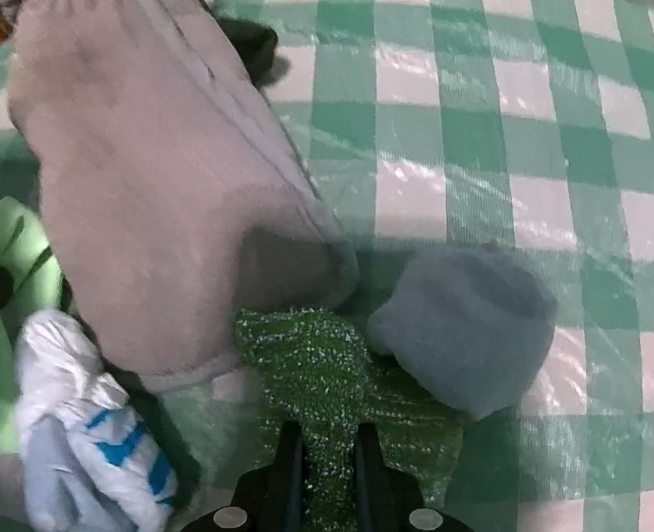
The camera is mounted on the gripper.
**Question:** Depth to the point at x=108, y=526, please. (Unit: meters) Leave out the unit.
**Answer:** 0.104

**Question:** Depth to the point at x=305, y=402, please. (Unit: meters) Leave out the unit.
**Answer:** 0.112

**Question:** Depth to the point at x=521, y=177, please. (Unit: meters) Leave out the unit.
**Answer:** 0.176

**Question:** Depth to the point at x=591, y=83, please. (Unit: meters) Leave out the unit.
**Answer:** 0.185

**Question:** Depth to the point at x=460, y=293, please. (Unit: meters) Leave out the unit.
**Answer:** 0.121

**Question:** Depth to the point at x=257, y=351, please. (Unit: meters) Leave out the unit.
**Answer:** 0.126

